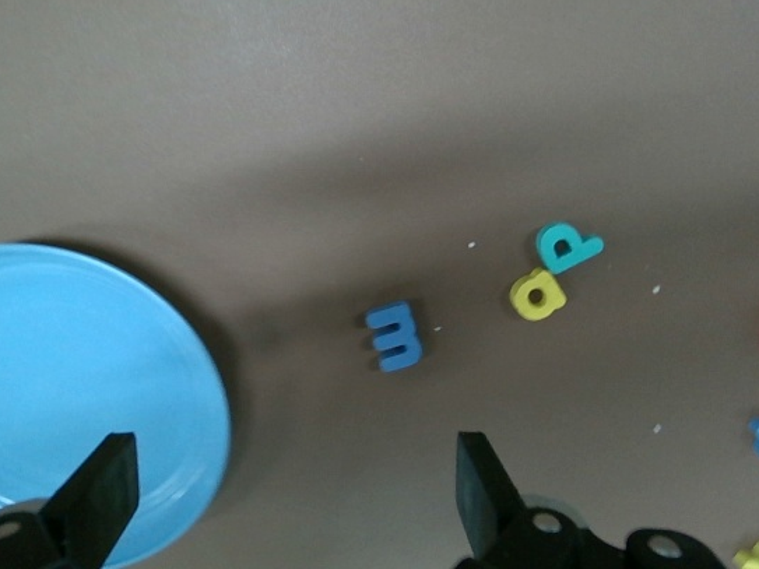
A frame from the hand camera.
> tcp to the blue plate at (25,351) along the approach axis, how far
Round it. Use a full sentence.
For the fingertips to be even with the blue plate at (25,351), the arm must advance 5 inches.
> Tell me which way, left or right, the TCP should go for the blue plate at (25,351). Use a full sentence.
To bring the tool in line with the blue plate at (25,351), nudge it left.
